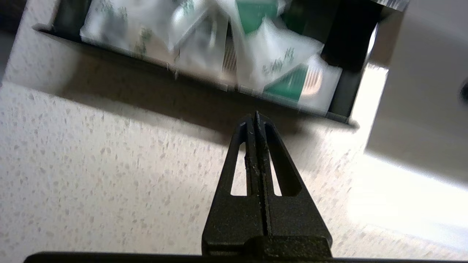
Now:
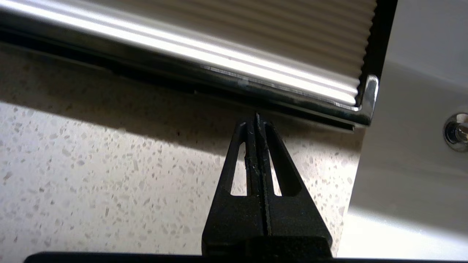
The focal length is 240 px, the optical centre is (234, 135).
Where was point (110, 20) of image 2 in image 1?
out of view
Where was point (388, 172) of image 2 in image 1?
[404, 123]
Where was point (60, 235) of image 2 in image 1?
[136, 117]
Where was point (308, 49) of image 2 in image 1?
out of view
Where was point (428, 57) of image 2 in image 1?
[451, 14]
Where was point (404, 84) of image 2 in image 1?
[426, 42]
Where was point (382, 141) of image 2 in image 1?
[401, 94]
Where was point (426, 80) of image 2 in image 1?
[447, 39]
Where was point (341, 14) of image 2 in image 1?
out of view
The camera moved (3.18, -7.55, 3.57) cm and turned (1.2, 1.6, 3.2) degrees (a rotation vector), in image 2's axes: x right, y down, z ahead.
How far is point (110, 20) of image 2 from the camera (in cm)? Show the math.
In image 1: out of view, so can't triangulate
Estimated depth ≈ 10.5 cm
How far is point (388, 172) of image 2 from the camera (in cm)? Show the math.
In image 1: (404, 123)
Lens distortion: small
Corrected for the turn = (404, 123) rotated by (-1.2, -1.6, -3.2) degrees = (393, 119)
Parallax in y = 119 − 172 = -53 px
Pixels from centre = 119 − 135 = -16 px
Depth = (focal length × move down − pixels from centre × move ahead) / parallax = (240 × (-7.55) − (-16) × 3.57) / (-53) = (-1812 − (-57.12)) / (-53) = -1754.88 / (-53) = 33.1 cm
